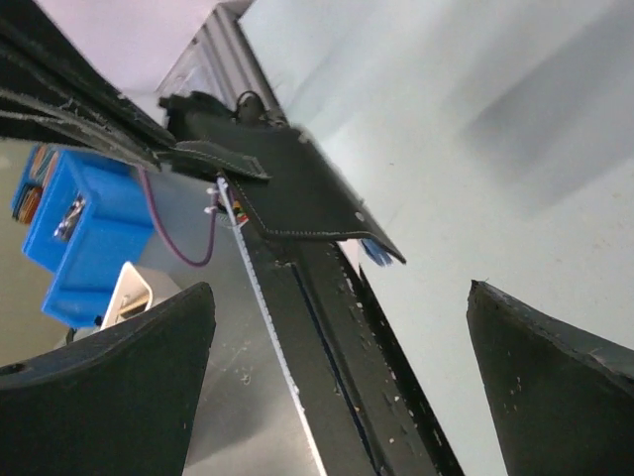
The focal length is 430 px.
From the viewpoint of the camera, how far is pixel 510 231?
0.349m

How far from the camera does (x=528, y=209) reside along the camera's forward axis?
0.341 metres

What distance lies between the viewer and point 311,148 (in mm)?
282

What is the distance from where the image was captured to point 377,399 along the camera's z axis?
407 mm

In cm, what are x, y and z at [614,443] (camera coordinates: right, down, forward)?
(4.9, 3.4, 6.6)

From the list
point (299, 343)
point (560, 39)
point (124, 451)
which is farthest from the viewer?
point (299, 343)

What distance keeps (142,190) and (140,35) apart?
249 mm

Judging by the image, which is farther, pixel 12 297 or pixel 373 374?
pixel 12 297

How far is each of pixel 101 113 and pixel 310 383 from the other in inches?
14.37

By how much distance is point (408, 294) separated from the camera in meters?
0.403

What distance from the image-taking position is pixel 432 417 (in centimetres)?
37.0

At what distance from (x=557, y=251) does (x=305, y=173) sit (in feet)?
0.698

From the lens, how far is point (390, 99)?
448mm

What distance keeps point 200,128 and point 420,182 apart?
0.756 ft

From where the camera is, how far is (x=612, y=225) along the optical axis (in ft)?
0.986

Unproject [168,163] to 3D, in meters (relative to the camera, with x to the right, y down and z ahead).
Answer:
(-0.066, -0.034, 0.195)

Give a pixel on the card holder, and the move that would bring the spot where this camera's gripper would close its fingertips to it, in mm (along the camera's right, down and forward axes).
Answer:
(300,193), offset (-17, -42, 87)

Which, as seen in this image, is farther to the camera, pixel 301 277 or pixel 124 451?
pixel 301 277
